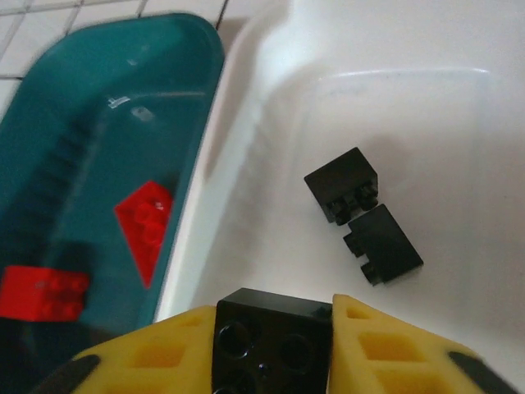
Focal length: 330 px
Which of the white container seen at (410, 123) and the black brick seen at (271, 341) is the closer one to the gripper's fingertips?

The black brick

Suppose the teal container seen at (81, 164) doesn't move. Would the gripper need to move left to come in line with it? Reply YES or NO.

YES

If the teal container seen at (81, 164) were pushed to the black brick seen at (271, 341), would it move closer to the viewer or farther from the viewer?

Closer

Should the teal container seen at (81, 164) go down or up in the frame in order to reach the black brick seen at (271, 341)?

Down

